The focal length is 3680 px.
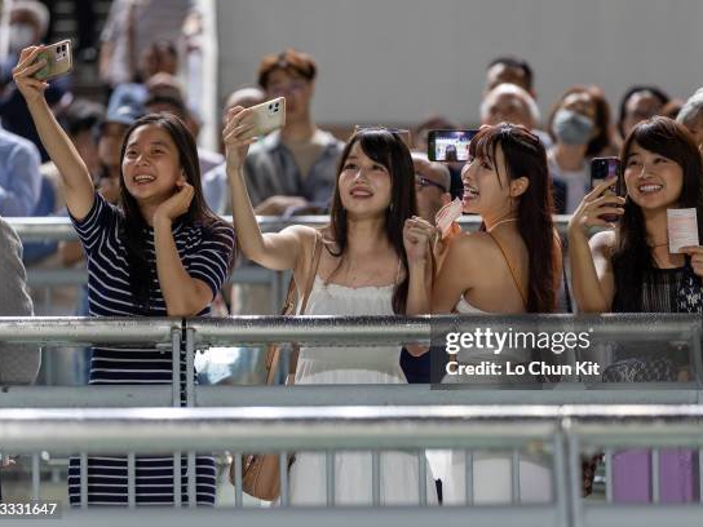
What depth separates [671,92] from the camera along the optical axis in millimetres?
27761

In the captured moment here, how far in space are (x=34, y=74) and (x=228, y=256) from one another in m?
0.96

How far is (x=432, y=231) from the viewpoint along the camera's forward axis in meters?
13.0

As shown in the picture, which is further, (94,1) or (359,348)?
(94,1)

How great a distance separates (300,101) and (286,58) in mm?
383

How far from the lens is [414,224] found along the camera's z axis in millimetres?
12898

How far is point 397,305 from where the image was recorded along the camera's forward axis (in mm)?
12828

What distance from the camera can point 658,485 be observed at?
31.6 ft

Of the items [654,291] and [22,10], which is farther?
[22,10]

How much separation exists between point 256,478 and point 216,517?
331 centimetres

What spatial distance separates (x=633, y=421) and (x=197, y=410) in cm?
102

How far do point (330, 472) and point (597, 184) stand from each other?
15.1 ft

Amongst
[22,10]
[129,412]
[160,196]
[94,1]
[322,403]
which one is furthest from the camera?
[94,1]

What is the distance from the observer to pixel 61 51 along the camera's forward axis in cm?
1337

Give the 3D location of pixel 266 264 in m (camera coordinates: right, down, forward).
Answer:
(-0.30, 0.00, 13.22)

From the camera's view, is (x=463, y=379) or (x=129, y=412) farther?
(x=463, y=379)

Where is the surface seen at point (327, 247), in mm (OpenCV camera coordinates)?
(-86, -58, 13274)

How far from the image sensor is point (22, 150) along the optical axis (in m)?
19.2

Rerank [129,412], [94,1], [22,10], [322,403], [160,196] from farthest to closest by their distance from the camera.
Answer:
[94,1], [22,10], [160,196], [322,403], [129,412]

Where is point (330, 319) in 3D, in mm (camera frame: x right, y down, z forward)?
(-66, 175, 11430)

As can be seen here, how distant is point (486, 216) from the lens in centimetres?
1333

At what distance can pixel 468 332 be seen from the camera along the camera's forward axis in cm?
1151

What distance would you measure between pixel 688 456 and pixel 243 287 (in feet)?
22.2
